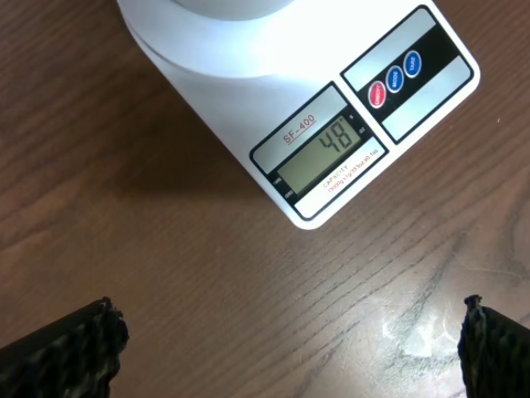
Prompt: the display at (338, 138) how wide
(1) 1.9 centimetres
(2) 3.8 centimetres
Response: 1

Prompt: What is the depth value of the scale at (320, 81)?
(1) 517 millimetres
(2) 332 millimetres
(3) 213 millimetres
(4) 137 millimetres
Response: 3

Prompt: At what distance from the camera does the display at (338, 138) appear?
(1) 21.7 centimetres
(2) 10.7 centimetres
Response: 1

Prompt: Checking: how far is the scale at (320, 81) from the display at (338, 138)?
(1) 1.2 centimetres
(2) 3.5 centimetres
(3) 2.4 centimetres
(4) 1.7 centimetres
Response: 2

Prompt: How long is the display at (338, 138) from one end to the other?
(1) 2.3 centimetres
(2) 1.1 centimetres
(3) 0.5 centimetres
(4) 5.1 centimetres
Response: 4

